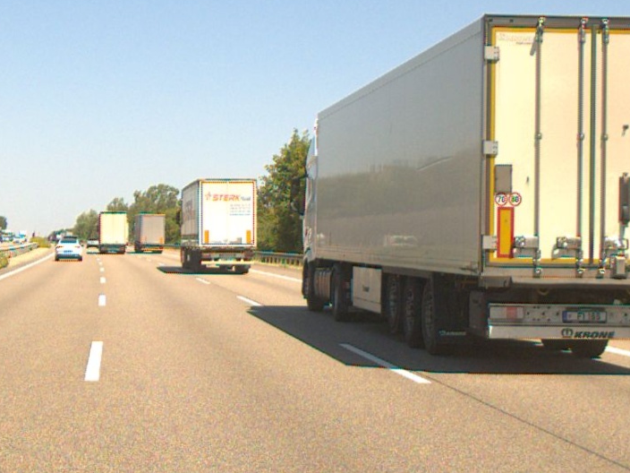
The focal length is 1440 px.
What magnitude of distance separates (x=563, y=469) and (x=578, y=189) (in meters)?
6.49

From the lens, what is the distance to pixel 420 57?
67.8 ft

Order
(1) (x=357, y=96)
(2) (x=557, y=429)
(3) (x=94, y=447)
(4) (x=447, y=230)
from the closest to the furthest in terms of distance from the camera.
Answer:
(3) (x=94, y=447), (2) (x=557, y=429), (4) (x=447, y=230), (1) (x=357, y=96)

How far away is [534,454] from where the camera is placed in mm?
10741

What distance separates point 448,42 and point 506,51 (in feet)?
8.78

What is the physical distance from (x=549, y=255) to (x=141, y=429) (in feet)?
19.4

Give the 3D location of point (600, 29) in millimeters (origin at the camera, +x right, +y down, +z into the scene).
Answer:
(3096, -2160, 16124)

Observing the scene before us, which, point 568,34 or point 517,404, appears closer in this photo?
point 517,404

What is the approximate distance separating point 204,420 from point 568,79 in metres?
6.09

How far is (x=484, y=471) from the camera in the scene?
32.4 feet

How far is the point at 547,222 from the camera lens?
15859 millimetres

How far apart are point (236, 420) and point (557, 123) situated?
18.3 feet

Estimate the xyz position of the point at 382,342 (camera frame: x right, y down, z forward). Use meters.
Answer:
(1.03, 1.55, 22.37)

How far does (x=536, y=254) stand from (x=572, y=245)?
0.42 metres

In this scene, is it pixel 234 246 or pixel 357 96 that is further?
pixel 234 246

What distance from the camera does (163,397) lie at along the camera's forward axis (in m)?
14.2

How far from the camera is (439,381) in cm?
1635

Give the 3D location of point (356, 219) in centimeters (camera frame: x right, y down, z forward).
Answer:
(73, -29, 2580)

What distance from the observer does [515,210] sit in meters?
15.9

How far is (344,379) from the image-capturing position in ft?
53.1

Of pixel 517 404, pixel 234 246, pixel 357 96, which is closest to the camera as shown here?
pixel 517 404

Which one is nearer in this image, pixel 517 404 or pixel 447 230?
pixel 517 404

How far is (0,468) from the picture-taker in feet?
31.7
